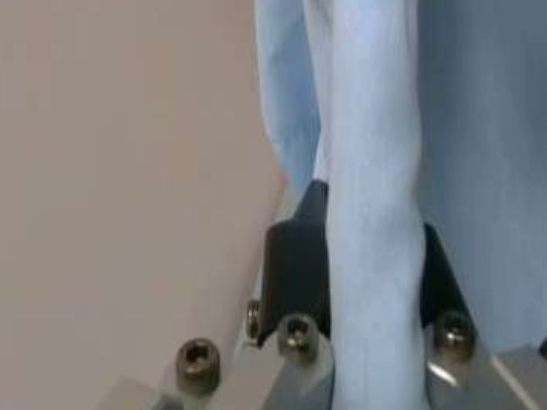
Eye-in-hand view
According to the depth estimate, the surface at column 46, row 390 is 46.7 centimeters from the camera.
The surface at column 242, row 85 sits 74.5 centimeters from the camera.
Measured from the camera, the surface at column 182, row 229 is 61.3 centimeters away.
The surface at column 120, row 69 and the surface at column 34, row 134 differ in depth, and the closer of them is the surface at column 34, row 134.
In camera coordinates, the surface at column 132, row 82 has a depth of 60.5 centimeters.
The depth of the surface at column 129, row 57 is 61.0 centimeters.
